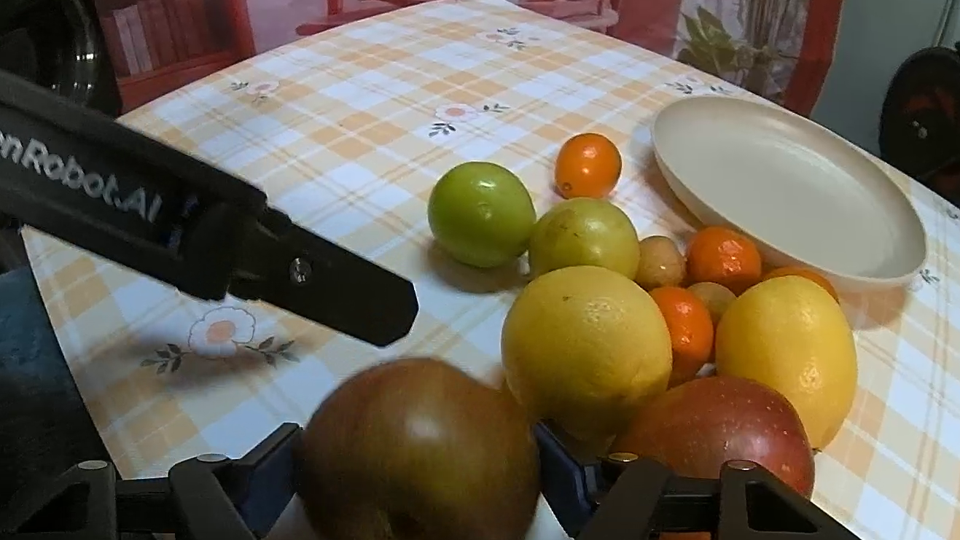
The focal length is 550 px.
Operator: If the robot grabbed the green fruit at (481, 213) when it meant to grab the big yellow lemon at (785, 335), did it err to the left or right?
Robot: Left.
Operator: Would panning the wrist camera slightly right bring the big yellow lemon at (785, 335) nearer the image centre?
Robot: Yes.
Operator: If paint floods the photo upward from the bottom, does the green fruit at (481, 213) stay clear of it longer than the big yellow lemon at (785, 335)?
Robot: Yes.
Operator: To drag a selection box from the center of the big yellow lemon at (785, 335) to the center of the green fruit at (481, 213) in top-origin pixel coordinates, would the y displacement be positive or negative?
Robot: Negative.
